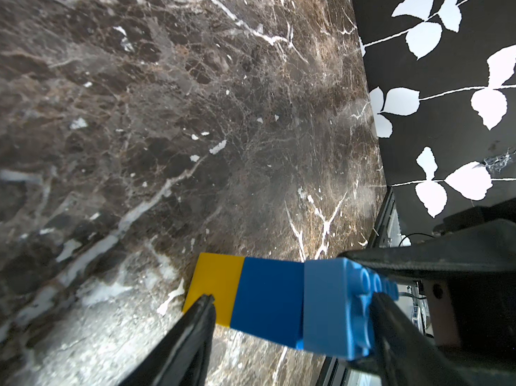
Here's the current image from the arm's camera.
Prompt: Is the closest approach of the TCP's axis to the yellow brick @ (x=215, y=278) within 20 mm? Write 1 for yes and 0 for no.
Response: 0

Prompt: I'm trying to aim at the blue brick @ (x=267, y=315) — tell me the sideways and up/down shift.
Response: Jog 9 mm to the left and 13 mm down.

Prompt: If we only count the gripper's forward direction, how far is the yellow brick @ (x=215, y=278) from the fingertips?
Response: Still 27 mm.

Prompt: What's the distance from my viewpoint to the blue brick @ (x=267, y=315)?
Response: About 104 mm.

